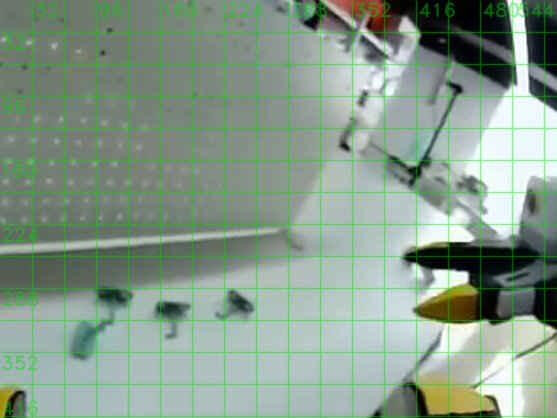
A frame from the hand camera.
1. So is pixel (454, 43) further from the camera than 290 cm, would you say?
yes
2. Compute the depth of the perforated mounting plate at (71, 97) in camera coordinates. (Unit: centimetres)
~30.9 cm
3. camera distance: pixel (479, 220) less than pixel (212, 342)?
no
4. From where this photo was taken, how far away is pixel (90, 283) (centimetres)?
~38.1 cm
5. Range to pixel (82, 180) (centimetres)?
~37.2 cm
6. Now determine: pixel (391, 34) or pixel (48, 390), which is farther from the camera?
pixel (391, 34)
